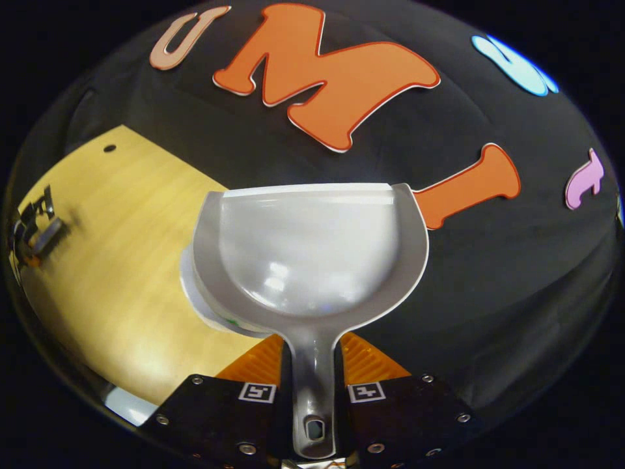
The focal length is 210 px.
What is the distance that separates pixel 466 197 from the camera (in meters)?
0.303

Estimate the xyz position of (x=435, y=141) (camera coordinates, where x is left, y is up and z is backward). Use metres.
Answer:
(-0.197, 0.171, -0.259)

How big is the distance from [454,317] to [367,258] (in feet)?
1.780

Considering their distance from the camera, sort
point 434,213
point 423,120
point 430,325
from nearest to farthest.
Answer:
point 423,120
point 434,213
point 430,325

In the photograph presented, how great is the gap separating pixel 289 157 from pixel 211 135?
230mm

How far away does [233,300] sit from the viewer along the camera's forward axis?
138mm

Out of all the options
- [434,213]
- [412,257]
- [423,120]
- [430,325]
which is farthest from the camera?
[430,325]

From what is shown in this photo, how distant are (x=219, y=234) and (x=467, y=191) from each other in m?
0.396

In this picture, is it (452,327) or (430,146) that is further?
(452,327)

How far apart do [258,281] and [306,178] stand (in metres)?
0.337

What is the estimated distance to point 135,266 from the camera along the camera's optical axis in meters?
0.296

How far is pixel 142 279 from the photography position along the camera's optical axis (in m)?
0.297

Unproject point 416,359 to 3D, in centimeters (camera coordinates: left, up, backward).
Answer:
(-36.6, -48.9, -53.2)

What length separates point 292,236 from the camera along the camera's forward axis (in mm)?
178

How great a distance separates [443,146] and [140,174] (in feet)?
2.257

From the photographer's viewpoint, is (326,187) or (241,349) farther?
(241,349)

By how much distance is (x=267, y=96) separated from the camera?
0.307 meters

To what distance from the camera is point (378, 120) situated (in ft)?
0.929

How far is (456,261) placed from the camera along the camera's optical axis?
0.414 metres

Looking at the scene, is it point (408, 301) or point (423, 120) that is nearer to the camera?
point (423, 120)

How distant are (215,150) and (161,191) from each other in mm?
186

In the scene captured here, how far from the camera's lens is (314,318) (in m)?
0.147

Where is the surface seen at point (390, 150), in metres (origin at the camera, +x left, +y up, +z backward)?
(-0.137, 0.168, -0.317)
